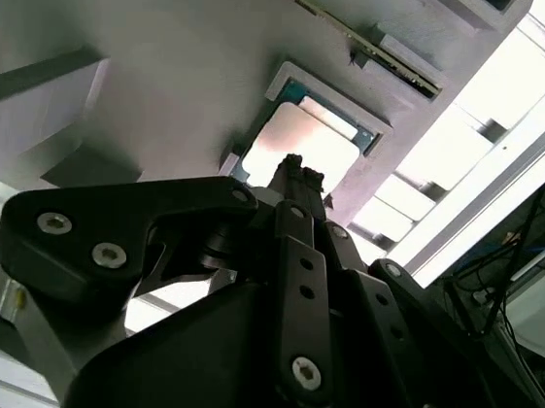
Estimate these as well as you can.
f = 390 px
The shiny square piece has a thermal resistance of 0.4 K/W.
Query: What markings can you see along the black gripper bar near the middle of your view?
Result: Small round holes and a screw
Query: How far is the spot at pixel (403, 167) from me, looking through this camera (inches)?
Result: About 7.9 inches
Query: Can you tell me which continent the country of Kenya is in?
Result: Kenya is in Africa.
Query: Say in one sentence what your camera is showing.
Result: A black mechanical gripper reaches across the view toward a bright, shiny square piece set in a grey surface.
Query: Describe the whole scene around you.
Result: Black gripper linkages with metal screws fill the lower part of the view. Beyond them is a grey surface with a shiny, rounded square piece in a recess and a thin strip in a slot near the top. Bright white panels run along the right side, with dark cables at the lower right.
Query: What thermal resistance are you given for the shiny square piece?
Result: Its thermal resistance is given as 0.4 K/W.
